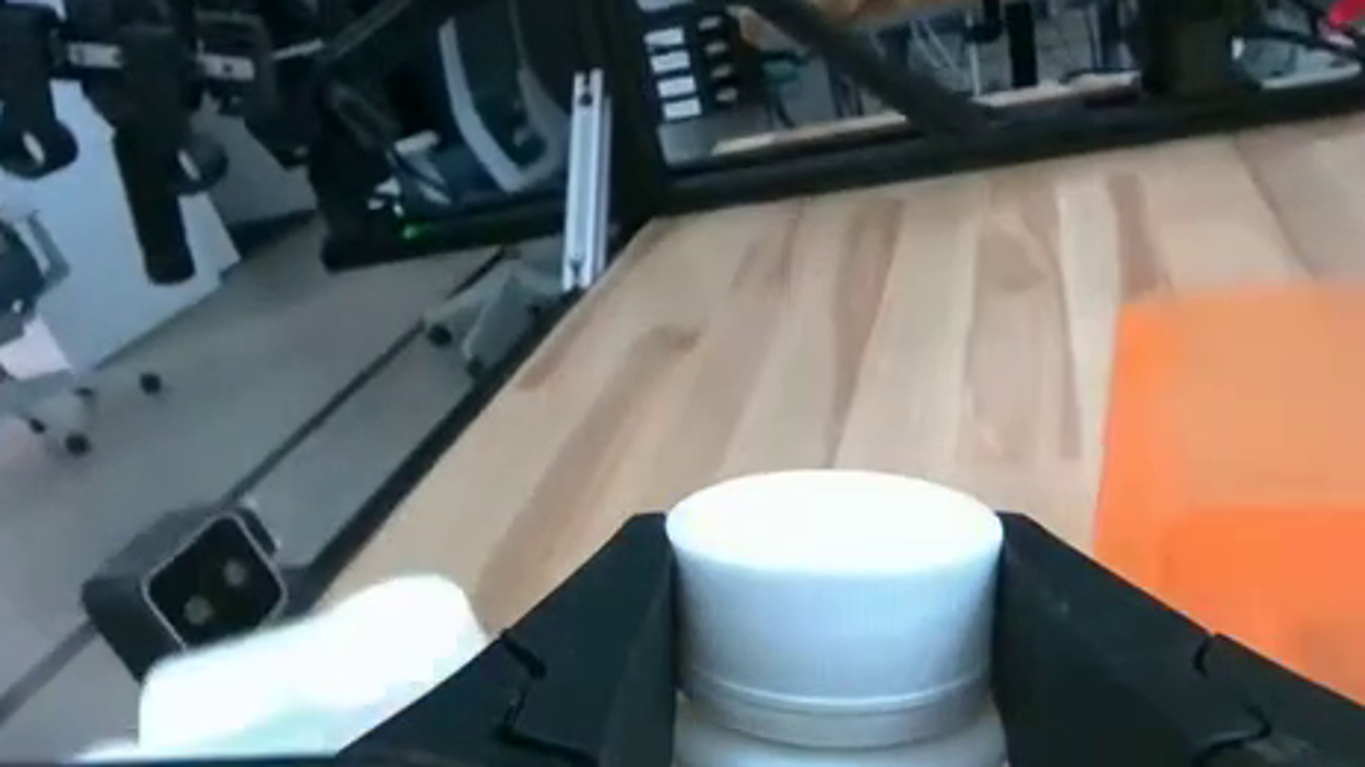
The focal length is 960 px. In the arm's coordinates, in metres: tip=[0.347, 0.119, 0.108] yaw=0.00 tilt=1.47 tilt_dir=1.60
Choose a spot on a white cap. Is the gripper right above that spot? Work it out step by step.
White cap: pixel (829, 653)
Where the gripper would land: (845, 572)
Gap right in the picture ≈ -0.002 m
Gap up in the picture ≈ -0.018 m
Picture right, in the arm's axes = (cos(yaw), sin(yaw)) = (cos(0.00), sin(0.00)) = (1.000, 0.000)
Picture up, in the arm's axes = (-sin(yaw), cos(yaw)) = (0.000, 1.000)
Move = gap right * picture right + gap up * picture up = -0.002 * (1.000, 0.000) + (-0.018) * (0.000, 1.000) = (-0.002, -0.018) m
New position = tip + move = (0.347, 0.119) + (-0.002, -0.018) = (0.345, 0.101) m
Distance to move = sqrt((-0.002)^2 + (-0.018)^2) = 0.018 m
Lined up (within 0.02 m)? 0.018 < 0.02, so yes
